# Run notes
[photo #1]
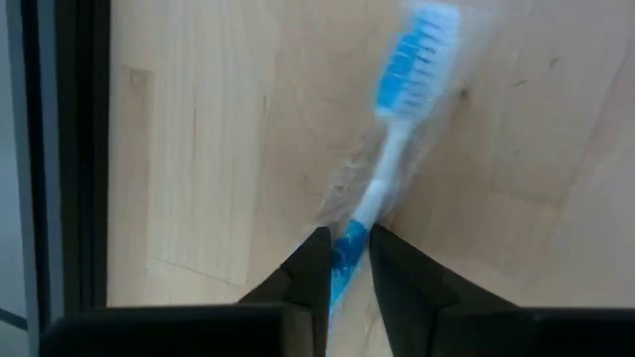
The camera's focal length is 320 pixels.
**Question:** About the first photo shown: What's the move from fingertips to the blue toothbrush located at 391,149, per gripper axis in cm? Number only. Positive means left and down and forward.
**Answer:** -0.9, -3.4, -1.2

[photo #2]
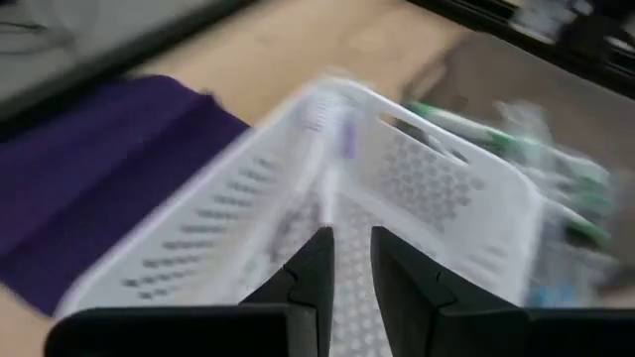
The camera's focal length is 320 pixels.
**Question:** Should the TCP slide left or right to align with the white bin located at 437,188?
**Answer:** right

